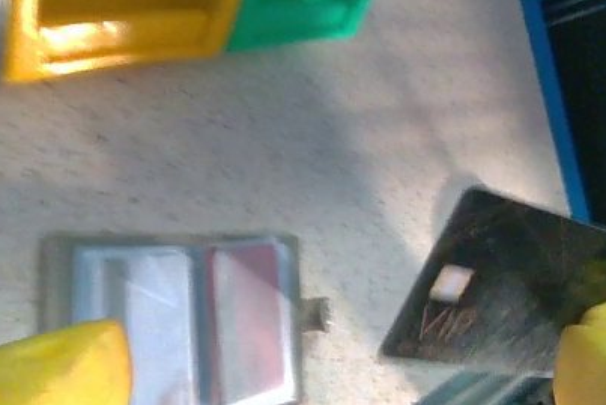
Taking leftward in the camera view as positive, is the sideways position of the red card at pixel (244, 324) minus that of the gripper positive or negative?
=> Positive.
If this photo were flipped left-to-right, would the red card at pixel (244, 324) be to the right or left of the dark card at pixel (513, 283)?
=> Right.
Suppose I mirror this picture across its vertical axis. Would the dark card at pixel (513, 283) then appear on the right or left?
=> Left.
